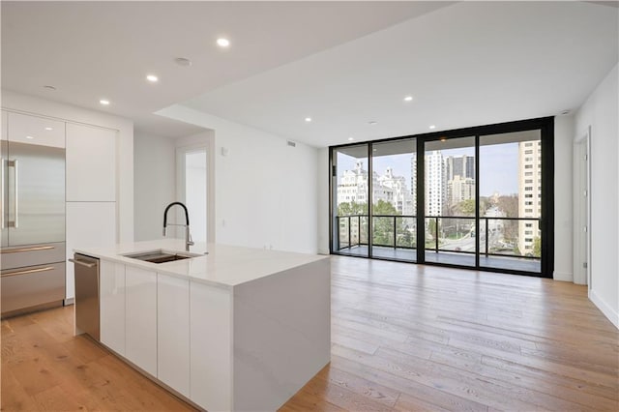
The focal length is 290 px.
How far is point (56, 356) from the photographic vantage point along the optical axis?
2422 millimetres

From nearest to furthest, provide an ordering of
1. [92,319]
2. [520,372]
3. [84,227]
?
1. [520,372]
2. [92,319]
3. [84,227]

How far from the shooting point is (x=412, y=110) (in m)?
4.56

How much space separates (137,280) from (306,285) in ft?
3.95

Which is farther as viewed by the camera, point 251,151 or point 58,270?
point 251,151

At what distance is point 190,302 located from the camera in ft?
5.59

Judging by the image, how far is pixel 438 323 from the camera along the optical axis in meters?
3.10

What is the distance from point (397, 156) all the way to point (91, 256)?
19.3 ft

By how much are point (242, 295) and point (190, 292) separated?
38 centimetres

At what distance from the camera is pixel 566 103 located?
428cm

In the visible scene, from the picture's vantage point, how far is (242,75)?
2861 mm

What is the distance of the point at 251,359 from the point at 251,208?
166 inches

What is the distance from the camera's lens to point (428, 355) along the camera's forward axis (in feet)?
8.00

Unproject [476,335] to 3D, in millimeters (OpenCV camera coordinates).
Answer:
(1630, 1262, 2826)

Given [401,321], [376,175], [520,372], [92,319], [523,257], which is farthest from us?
[376,175]

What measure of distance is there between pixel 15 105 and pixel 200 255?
2.97 meters

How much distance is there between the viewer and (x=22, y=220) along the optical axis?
3.31 meters

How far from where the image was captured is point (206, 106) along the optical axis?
4.44 m

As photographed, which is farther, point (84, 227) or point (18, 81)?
point (84, 227)

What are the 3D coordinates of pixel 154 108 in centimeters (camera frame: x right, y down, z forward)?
(-205, -128, 381)

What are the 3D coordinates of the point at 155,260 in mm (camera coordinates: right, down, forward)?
(-1376, 487, 2580)

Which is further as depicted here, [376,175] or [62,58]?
[376,175]

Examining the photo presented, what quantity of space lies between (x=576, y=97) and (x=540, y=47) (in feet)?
6.48
